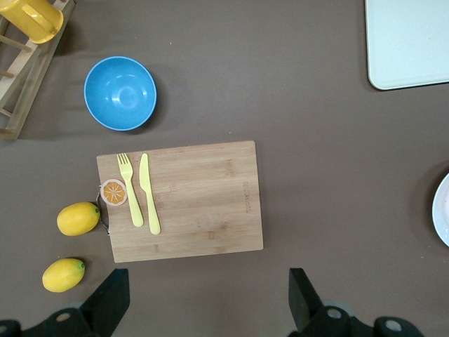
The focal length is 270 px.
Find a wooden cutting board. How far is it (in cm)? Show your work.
Location: (205, 185)
Endpoints: (107, 208), (259, 195)
Apparent size = √((259 − 107)² + (208 − 195)²) = 153 px
Actual size ≈ 32.4 cm
Depth = focal length × actual size ÷ apparent size = 270 × 32.4 ÷ 153 = 57.2 cm
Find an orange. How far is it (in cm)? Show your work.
Location: (113, 191)
Endpoints: (100, 192), (126, 192)
Apparent size = 126 − 100 = 26 px
Actual size ≈ 5.5 cm
Depth = focal length × actual size ÷ apparent size = 270 × 5.5 ÷ 26 = 57.1 cm
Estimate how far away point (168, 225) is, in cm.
58.4
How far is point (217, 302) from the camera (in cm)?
62.3
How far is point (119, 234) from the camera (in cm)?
58.6
